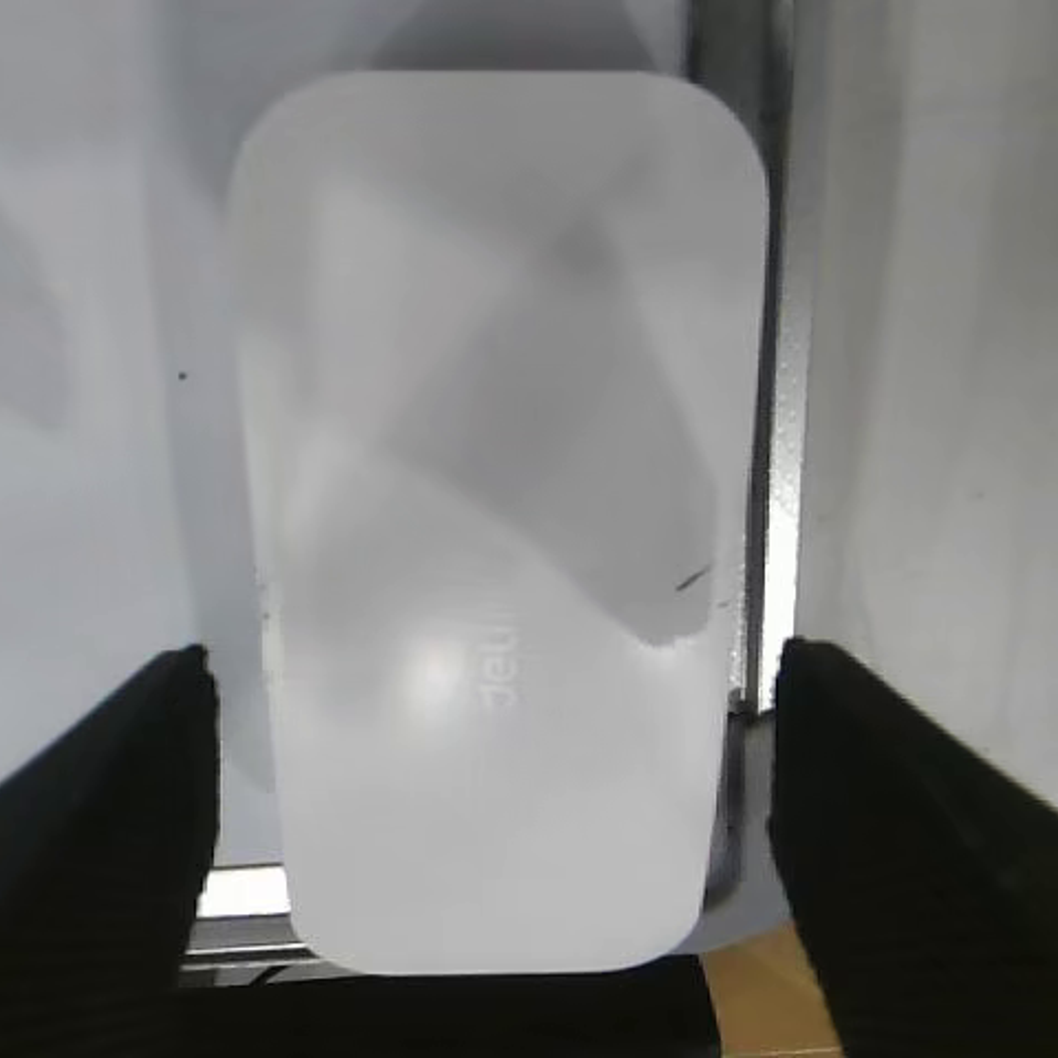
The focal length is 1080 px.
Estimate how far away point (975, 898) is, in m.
0.075
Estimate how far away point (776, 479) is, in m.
0.178
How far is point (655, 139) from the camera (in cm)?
13.1
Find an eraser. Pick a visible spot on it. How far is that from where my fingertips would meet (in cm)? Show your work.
Where the fingertips would meet: at (490, 715), depth: about 12.1 cm
Eraser: at (497, 519), depth: about 14.5 cm
Forward = object depth - fingertip depth = 14.5 - 12.1 = 2.4 cm
Right of the fingertips: about 0.1 cm
Down from the fingertips: about -2.1 cm
Straight-line distance = sqrt(forward^2 + right^2 + down^2) = sqrt(2.4^2 + 0.1^2 + (-2.1)^2) = 3.2 cm
